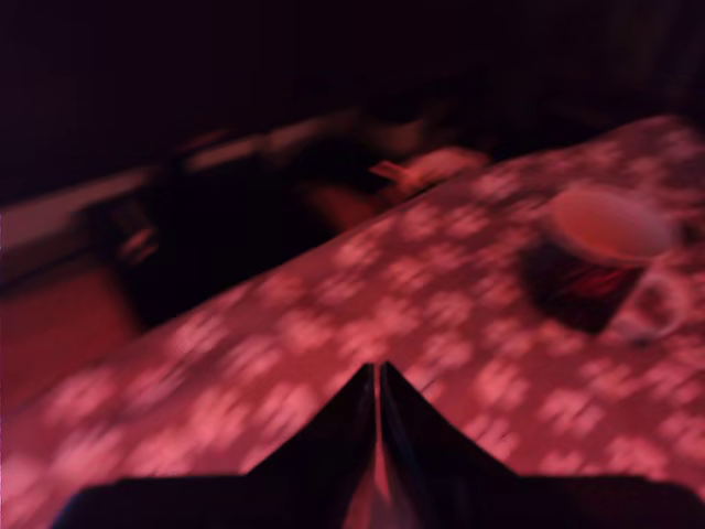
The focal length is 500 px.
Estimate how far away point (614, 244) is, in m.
0.329
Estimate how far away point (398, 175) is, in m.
0.503
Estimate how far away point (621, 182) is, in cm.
45.8
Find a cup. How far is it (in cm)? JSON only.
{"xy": [600, 250], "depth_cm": 31.5}
